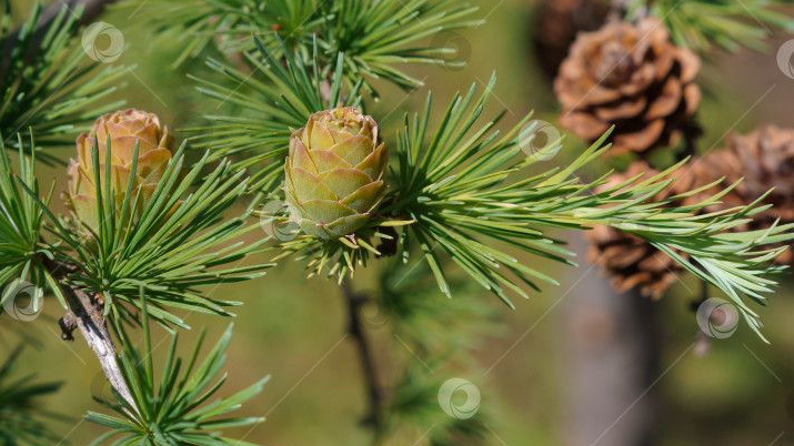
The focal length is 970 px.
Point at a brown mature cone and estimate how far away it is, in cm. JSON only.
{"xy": [629, 87], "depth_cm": 21.8}
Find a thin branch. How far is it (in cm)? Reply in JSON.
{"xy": [364, 355], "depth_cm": 26.5}
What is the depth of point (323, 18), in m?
0.18
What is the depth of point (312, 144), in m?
0.16
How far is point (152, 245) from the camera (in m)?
0.16
